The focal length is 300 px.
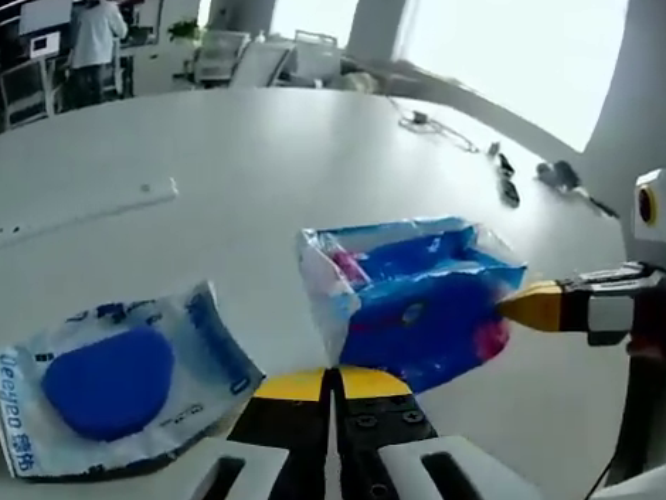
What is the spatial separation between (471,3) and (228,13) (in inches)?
176.27

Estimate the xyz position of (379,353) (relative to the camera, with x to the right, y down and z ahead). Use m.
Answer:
(0.023, 0.051, 0.141)

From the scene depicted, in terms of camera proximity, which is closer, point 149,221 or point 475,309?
point 475,309

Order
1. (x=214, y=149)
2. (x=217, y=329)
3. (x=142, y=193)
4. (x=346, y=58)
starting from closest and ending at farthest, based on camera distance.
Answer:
(x=217, y=329) → (x=142, y=193) → (x=214, y=149) → (x=346, y=58)

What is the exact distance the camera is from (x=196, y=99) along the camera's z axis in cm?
67.2

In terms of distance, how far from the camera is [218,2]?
3.733 meters

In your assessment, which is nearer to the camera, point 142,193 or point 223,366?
point 223,366

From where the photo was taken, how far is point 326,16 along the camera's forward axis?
2.620 m

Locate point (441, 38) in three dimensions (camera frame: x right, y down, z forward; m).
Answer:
(0.870, -1.638, 1.819)

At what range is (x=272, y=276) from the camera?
0.273 meters

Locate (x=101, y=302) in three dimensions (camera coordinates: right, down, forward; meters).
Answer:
(-0.197, 0.047, 0.198)

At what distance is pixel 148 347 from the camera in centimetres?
17.7

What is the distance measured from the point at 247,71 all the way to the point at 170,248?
1.314 m

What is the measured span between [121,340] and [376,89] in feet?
6.799

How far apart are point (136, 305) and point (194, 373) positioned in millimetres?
78

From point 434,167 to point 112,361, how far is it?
629 millimetres

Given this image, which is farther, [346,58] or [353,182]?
[346,58]

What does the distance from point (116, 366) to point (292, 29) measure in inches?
163.60

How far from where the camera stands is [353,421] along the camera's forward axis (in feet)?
0.239

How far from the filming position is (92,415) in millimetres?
123

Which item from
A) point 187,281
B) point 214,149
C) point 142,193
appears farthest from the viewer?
point 214,149

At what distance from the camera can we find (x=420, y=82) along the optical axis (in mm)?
2043

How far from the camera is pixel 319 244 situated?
0.159 metres
